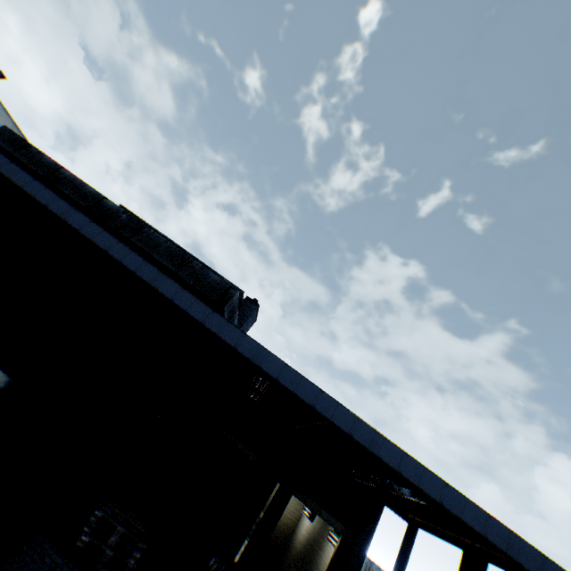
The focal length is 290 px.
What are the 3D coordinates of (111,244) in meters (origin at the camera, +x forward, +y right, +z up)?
(6.73, -4.11, 0.98)

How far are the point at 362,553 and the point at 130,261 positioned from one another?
11.2 meters

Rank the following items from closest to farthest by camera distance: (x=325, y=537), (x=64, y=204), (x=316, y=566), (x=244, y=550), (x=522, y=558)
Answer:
(x=522, y=558), (x=244, y=550), (x=64, y=204), (x=316, y=566), (x=325, y=537)

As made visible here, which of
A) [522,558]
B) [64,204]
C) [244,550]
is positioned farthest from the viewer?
[64,204]

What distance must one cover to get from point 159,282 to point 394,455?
20.1 ft

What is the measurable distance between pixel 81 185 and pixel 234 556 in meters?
12.3

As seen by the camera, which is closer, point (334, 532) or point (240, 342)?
point (240, 342)

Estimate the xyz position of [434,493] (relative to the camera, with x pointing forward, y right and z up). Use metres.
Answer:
(5.40, 2.81, -3.94)

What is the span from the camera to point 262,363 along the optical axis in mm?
6012

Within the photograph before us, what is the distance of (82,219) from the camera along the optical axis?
6.91 metres

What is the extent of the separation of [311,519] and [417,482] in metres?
11.2

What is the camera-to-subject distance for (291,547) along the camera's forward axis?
1385 cm

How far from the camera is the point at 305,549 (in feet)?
40.8

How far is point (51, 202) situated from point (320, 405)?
7.95 meters

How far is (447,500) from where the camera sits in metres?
5.39

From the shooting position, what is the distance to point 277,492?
6.70 meters

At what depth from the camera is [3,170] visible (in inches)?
283

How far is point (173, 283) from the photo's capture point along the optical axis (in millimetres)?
6523

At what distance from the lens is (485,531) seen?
17.2 ft

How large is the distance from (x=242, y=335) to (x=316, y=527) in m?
12.0

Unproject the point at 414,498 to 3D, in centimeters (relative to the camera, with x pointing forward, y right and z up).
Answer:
(622, 281, -464)

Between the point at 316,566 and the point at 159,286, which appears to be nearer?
the point at 159,286

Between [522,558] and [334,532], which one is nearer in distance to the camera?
[522,558]
